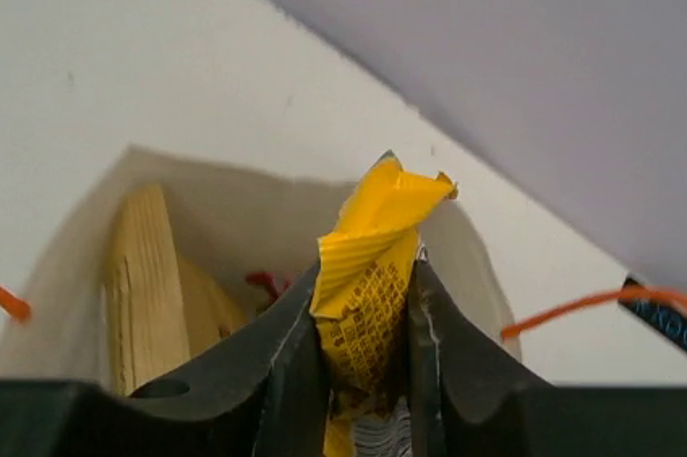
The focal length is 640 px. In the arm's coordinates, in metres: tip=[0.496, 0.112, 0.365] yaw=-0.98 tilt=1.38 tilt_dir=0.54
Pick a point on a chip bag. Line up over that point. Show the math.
Chip bag: at (368, 255)
Going straight down, the gripper lands at: (372, 274)
Offset right in the picture ≈ -0.008 m
Offset up in the picture ≈ -0.008 m, ignoring height (the point only appears above the landing spot because of the viewpoint)
Picture right, in the arm's axes = (cos(yaw), sin(yaw)) = (cos(-0.98), sin(-0.98)) = (0.557, -0.830)
Picture up, in the arm's axes = (-sin(yaw), cos(yaw)) = (0.830, 0.557)
Move = offset right * picture right + offset up * picture up = -0.008 * (0.557, -0.830) + (-0.008) * (0.830, 0.557) = (-0.011, 0.002) m
New position = tip + move = (0.496, 0.112) + (-0.011, 0.002) = (0.485, 0.114) m
Distance to move = sqrt((-0.011)^2 + 0.002^2) = 0.011 m
Lined up already (within 0.02 m)? 0.011 < 0.02, so yes
